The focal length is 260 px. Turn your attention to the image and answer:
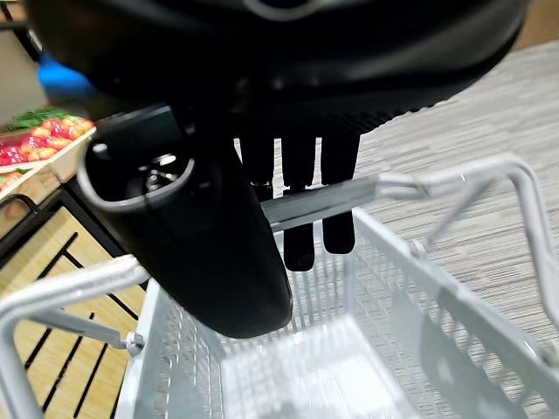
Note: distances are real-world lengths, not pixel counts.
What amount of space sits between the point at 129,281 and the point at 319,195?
0.106m

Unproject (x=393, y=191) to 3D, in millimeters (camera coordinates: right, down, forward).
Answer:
(52, -12, 120)

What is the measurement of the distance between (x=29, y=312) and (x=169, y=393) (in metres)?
0.157

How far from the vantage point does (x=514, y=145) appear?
1.261m

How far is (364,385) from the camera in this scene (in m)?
0.344

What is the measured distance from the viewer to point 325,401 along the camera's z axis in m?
0.346

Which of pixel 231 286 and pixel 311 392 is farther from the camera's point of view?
pixel 311 392

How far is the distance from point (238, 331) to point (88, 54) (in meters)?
0.086

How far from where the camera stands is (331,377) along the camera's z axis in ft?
1.201

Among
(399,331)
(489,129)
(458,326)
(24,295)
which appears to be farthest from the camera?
(489,129)

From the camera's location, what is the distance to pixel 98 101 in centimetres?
5.6

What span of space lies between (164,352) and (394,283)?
0.805 feet

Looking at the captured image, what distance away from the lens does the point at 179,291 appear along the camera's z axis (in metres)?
0.074

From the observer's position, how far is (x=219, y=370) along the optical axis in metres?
0.393

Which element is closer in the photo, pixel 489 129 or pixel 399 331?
pixel 399 331

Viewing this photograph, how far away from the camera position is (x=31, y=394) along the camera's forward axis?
5.32 inches

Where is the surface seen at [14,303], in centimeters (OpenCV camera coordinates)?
(-13.4, 4.3, 13.2)
